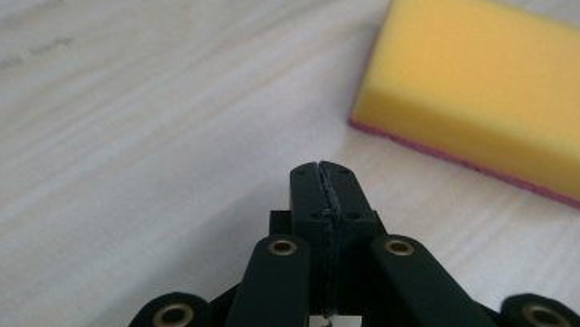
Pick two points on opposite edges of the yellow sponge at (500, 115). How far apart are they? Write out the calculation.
Real size ~ 7.3 cm
Edge pixels: (482, 172), (533, 14)
Size in pixels = sqrt((533 - 482)**2 + (172 - 14)**2) = 166 px
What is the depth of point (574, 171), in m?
0.13
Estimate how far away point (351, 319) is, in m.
0.11
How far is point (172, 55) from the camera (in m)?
0.16
